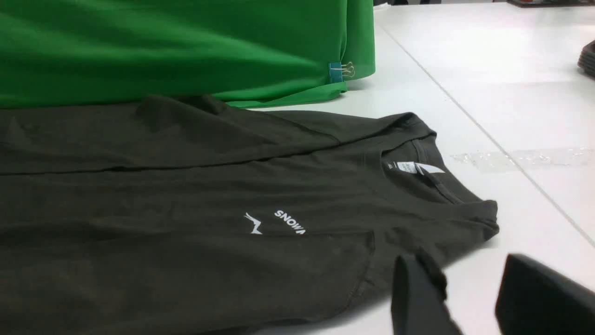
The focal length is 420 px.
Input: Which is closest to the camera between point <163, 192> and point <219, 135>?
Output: Point <163, 192>.
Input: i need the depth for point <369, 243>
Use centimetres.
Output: About 36.7 cm.
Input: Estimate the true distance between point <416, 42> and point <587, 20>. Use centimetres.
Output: About 43.7 cm.
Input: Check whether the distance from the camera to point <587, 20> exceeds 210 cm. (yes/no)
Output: No.
